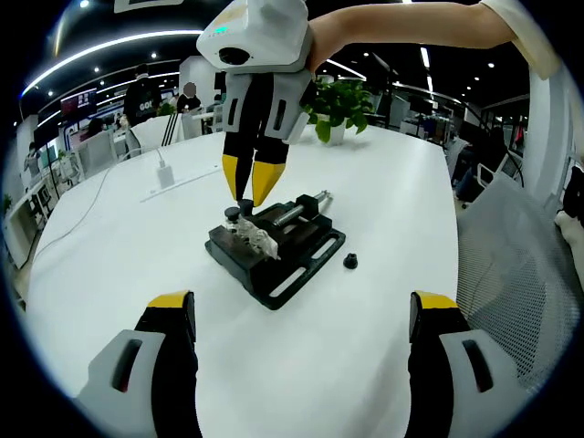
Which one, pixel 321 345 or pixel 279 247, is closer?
pixel 321 345

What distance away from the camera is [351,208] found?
34.7 centimetres

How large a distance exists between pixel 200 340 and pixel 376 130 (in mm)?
1684

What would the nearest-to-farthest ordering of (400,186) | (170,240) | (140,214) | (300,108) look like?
(300,108), (170,240), (140,214), (400,186)

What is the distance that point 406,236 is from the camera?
28.1 cm

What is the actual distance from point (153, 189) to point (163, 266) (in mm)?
296

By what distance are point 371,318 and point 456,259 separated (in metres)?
0.196

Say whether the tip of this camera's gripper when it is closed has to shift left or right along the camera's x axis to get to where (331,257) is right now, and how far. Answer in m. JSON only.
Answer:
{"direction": "right", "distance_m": 0.038}

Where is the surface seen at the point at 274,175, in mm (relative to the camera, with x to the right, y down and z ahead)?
(-22, -32, 163)

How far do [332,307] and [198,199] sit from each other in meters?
0.319

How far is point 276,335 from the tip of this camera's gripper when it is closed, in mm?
70

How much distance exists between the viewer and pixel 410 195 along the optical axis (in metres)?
0.411

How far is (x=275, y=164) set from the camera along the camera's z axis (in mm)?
158

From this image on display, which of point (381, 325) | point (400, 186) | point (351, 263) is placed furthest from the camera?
point (400, 186)

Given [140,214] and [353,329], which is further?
[140,214]

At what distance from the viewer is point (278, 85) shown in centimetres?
13.4

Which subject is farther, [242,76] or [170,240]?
[170,240]

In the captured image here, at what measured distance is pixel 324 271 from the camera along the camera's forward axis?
222mm

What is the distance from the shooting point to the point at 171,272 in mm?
198

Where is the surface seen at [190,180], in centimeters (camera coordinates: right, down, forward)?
(-27.8, -8.1, 43.0)

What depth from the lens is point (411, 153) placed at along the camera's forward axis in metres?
0.819

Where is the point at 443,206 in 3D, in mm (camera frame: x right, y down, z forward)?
(351, -14, 379)

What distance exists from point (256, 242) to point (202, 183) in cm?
30.9

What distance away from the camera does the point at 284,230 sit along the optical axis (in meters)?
0.244

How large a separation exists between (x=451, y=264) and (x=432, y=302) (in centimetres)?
22.1

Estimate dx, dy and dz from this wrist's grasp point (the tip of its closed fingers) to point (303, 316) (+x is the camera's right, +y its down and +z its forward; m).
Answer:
(0.000, 0.044, 0.056)

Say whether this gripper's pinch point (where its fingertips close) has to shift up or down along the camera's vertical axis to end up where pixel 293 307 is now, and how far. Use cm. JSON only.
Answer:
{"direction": "down", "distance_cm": 3.8}
